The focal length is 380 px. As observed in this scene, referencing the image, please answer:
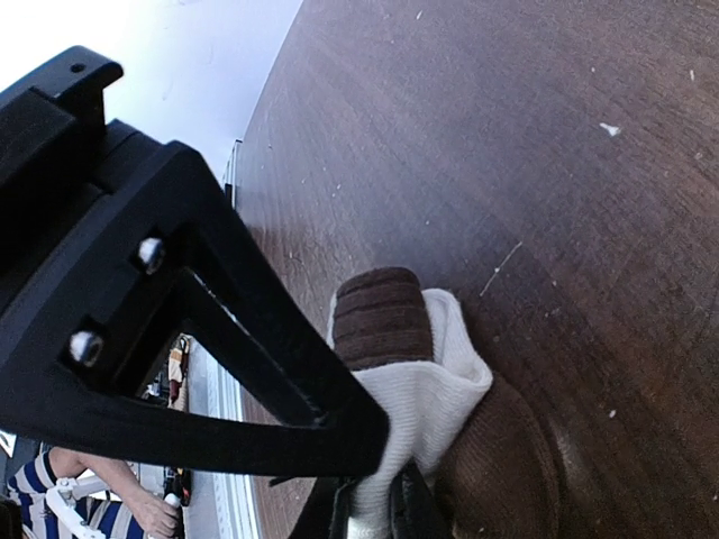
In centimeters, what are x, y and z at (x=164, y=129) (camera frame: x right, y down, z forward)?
(-33.4, -22.8, 54.7)

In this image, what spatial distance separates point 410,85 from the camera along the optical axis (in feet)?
0.460

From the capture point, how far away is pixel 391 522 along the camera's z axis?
0.060m

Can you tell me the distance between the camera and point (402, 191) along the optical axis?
0.438 feet

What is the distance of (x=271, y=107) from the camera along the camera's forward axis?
14.60 inches

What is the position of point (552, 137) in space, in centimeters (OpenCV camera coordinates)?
(4.5, -3.1, 8.1)

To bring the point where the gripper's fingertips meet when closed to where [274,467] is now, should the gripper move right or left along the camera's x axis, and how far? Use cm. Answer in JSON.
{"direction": "left", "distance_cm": 1.9}

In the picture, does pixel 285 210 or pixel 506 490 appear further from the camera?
pixel 285 210

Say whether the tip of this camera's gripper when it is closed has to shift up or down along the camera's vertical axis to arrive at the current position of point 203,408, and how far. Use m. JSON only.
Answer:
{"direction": "down", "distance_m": 0.119}

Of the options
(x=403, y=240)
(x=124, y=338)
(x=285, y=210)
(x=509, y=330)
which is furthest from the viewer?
(x=285, y=210)

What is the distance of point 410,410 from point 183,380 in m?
0.659

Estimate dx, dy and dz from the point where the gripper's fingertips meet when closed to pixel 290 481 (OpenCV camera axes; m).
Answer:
(-0.042, 0.060, 0.087)

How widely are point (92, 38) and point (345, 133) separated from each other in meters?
0.527

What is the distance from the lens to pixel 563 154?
78mm

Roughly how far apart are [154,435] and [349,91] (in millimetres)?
189

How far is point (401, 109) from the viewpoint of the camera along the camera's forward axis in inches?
5.65

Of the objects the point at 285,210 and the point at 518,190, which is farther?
the point at 285,210

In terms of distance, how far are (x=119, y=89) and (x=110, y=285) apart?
61.0 centimetres

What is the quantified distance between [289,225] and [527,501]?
0.671 feet

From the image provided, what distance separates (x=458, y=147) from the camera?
11.1 centimetres

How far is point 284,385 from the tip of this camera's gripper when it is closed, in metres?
0.033

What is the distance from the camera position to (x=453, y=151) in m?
0.112

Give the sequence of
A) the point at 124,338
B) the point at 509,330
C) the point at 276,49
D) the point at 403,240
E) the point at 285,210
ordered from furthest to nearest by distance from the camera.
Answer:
the point at 276,49
the point at 285,210
the point at 403,240
the point at 509,330
the point at 124,338

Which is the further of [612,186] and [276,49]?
[276,49]

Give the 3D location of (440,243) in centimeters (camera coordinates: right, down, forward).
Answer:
(2.2, -0.7, 11.2)

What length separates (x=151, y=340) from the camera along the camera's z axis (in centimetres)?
9.2

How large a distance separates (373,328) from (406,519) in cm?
4.8
